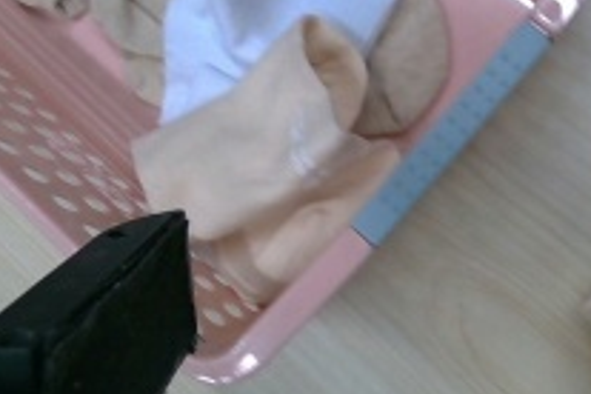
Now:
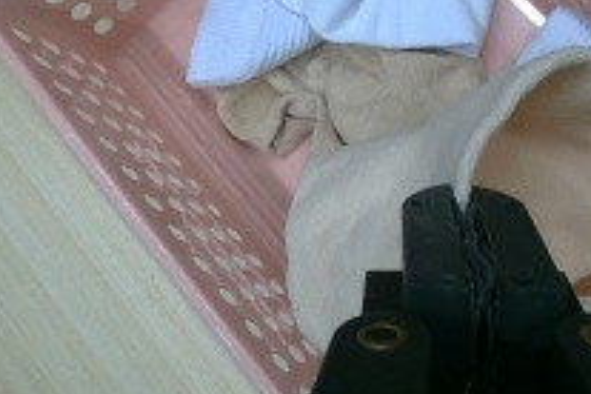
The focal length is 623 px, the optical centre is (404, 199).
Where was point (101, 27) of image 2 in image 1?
out of view
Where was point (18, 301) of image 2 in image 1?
out of view
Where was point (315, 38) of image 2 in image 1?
out of view
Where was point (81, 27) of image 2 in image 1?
out of view
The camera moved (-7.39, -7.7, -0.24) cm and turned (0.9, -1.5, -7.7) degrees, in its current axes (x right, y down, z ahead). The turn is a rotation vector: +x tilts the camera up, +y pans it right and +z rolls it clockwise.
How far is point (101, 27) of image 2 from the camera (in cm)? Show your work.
Match in image 1: out of view, so can't triangulate
Depth ≈ 28.8 cm
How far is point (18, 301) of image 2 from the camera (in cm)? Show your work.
Match in image 1: out of view, so can't triangulate
Depth ≈ 30.6 cm
